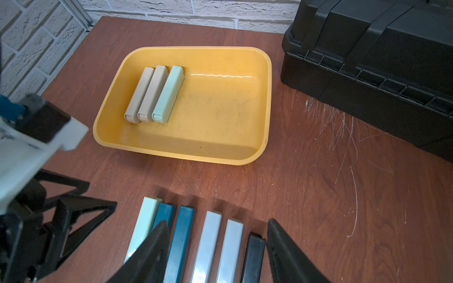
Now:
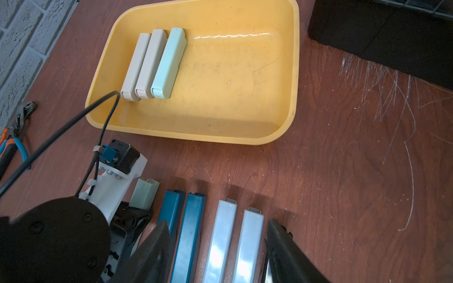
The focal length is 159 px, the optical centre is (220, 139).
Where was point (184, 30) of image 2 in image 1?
[183, 67]
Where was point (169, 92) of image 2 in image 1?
[167, 118]
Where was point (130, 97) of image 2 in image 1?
[132, 120]
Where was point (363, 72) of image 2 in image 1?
[321, 112]
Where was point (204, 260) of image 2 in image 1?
[191, 267]
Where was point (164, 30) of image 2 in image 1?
[166, 66]
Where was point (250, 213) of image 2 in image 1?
[232, 222]
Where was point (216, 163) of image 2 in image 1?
[205, 180]
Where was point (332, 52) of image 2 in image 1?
[299, 95]
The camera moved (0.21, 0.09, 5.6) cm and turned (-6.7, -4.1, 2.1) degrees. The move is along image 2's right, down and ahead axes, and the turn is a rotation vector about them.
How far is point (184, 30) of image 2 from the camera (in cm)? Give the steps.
Match in image 1: (183, 67)
Lens distortion: small, but non-square pixels can throw off triangulation
Depth ~ 34.3 cm
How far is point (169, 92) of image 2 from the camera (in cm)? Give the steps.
Match in image 1: (167, 118)
Lens distortion: small
Corrected for the turn = (167, 118) rotated by (6.7, 4.1, -2.1) degrees = (177, 101)
Disparity in y = 101 - 92 = 9 px, too small to triangulate
Depth ~ 32.4 cm
